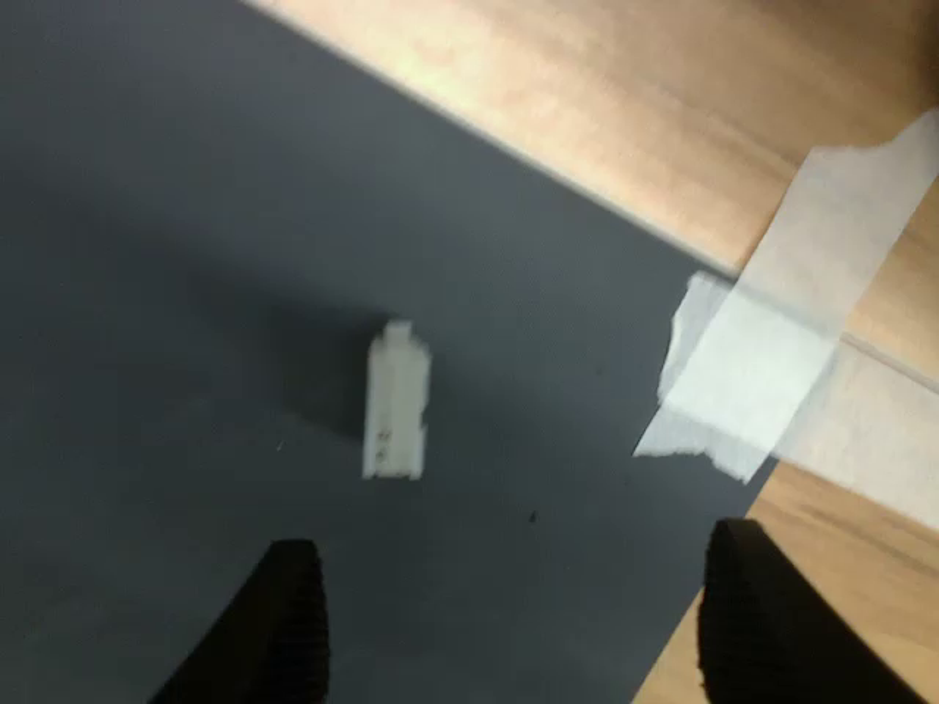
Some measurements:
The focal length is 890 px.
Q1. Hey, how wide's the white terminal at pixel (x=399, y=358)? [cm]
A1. 1.2 centimetres

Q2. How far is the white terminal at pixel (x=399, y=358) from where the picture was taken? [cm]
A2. 17.9 centimetres

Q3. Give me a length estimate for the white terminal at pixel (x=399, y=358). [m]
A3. 0.034 metres

